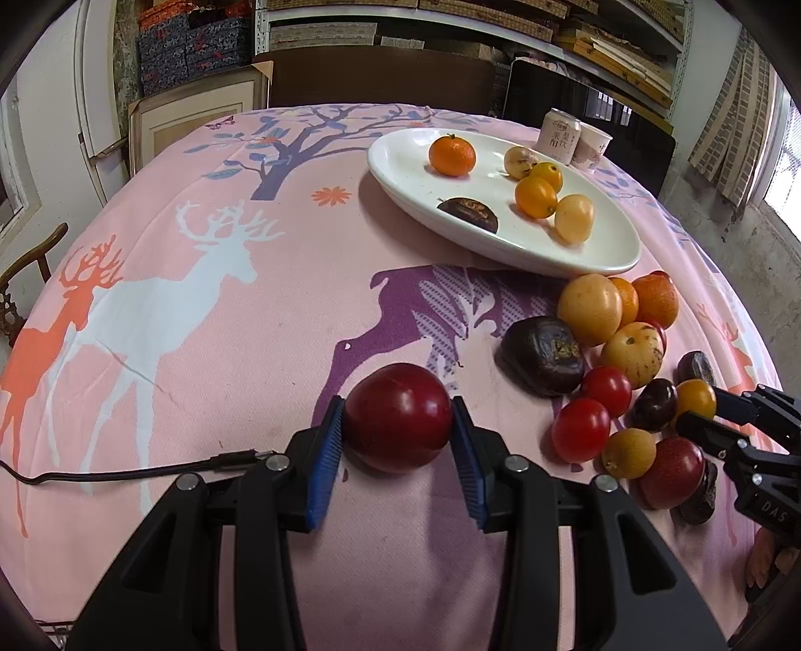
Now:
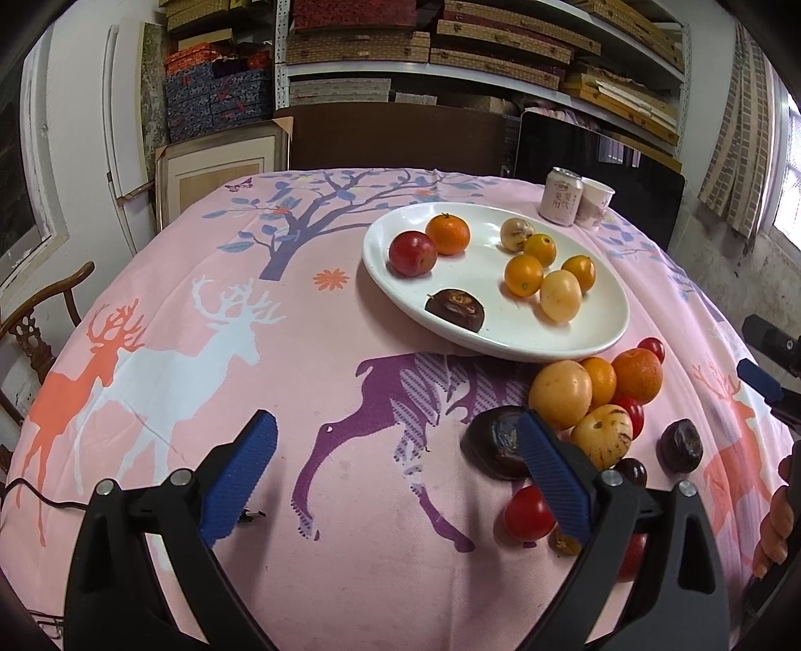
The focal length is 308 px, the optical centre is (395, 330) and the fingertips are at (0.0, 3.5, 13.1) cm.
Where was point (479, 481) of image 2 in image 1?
[519, 399]
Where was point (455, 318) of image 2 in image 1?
[471, 221]
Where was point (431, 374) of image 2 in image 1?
[452, 286]
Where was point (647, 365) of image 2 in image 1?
[665, 289]
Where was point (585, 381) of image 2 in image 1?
[615, 295]
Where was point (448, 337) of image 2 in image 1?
[467, 244]
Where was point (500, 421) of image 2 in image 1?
[539, 330]
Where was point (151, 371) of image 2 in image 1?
[131, 304]
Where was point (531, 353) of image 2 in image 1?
[559, 262]
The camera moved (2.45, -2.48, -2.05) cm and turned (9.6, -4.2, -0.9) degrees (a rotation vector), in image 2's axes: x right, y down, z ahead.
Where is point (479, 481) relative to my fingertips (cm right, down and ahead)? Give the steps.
In image 1: (519, 399)
Lens distortion: significant, but it mostly cancels in the depth
Without the rotation = (519, 399) rotated by (-9.6, 4.2, 0.9) degrees = (552, 462)
Shift in x = 552 - 479 = 73 px
Pixels from centre = 552 - 395 = 157 px
Depth = (focal length × move right - pixels from centre × move ahead) / shift = (308 × 2.45 - 157 × (-2.05)) / 73 = (754.6 - (-321.85)) / 73 = 1076.45 / 73 = 14.7 cm
Right of the camera ≈ 4.6 cm
Down from the camera ≈ 8.1 cm
From the fingertips = (right, down, depth) - fingertips = (4.6, 8.1, 14.7) - (0.0, 3.5, 13.1) = (4.6, 4.6, 1.6) cm
Between the fingers? no
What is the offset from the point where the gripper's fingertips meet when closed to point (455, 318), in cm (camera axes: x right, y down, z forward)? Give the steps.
In image 1: (471, 221)
Lens distortion: too large to triangulate
Depth ≈ 20.0 cm
Right of the camera = (x - centre x) × depth / focal length = (455 - 395) × 20.0 / 308 = 3.9 cm
Down from the camera = (y - centre y) × depth / focal length = (318 - 330) × 20.0 / 308 = -0.8 cm
From the fingertips = (right, down, depth) - fingertips = (3.9, -0.8, 20.0) - (0.0, 3.5, 13.1) = (3.9, -4.3, 6.9) cm
Between the fingers? no
